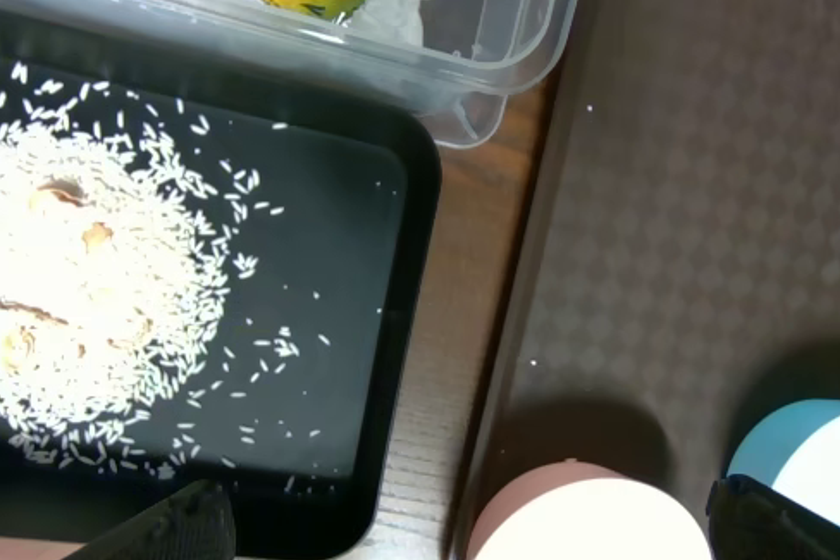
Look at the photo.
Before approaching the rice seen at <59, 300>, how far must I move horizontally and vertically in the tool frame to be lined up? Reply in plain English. The alignment correction needed for the rice seen at <59, 300> in the gripper's own frame is 0.172 m left and 0.027 m down.
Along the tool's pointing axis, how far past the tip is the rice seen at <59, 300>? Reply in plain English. Counting only the direction the gripper points, the rice seen at <59, 300> is ahead of the jaw tips by 0.141 m.
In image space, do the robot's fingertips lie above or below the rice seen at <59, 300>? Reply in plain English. In the picture, the robot's fingertips are below the rice seen at <59, 300>.
